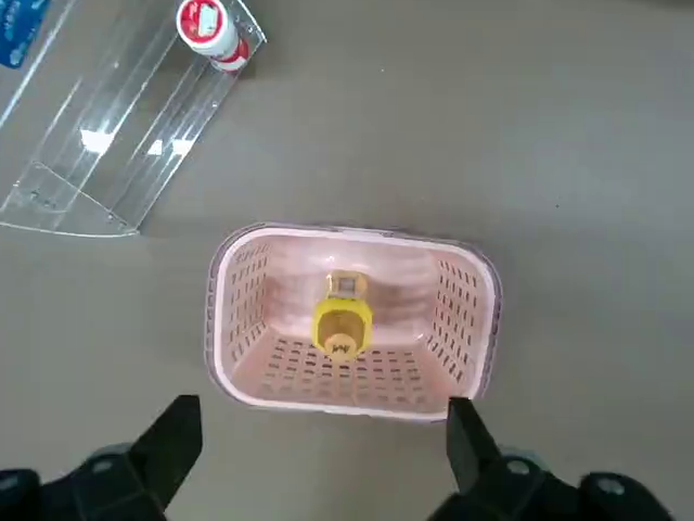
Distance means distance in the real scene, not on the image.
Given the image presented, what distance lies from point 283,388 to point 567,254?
434 millimetres

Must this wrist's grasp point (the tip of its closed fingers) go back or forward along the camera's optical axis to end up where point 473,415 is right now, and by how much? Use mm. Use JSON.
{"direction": "back", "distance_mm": 33}

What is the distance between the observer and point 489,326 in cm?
42.9

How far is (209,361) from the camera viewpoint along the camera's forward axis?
1.434 ft

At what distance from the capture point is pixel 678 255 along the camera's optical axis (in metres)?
0.600

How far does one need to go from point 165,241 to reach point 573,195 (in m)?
0.573

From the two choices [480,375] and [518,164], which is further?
[518,164]

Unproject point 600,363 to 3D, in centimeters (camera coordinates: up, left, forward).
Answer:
(-14.5, -37.8, 62.8)

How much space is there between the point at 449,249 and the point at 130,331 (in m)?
0.473

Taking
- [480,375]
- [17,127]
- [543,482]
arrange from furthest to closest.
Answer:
[17,127] > [480,375] > [543,482]

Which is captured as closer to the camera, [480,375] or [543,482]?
[543,482]

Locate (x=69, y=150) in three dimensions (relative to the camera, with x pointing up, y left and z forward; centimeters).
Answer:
(15.6, 37.5, 56.0)

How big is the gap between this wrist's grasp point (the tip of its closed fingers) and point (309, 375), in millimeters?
369

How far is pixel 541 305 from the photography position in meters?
0.611

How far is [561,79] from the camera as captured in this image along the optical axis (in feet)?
1.826

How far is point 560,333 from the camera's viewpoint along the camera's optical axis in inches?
24.36

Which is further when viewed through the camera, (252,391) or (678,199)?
(678,199)

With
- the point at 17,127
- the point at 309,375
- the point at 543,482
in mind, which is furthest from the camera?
the point at 17,127

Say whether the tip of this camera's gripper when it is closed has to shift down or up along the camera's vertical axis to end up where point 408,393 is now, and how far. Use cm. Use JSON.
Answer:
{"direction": "down", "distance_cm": 9.7}

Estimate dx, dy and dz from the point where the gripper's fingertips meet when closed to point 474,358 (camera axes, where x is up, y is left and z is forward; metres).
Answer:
(-0.047, -0.142, 0.290)

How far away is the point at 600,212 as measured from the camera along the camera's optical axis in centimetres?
58.8

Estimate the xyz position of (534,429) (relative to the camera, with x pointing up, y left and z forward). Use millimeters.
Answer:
(-251, -286, 646)

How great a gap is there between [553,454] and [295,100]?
2.145 feet

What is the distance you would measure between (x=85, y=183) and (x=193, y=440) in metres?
0.560

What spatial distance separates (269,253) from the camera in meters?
0.573

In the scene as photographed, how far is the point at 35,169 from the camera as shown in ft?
1.851
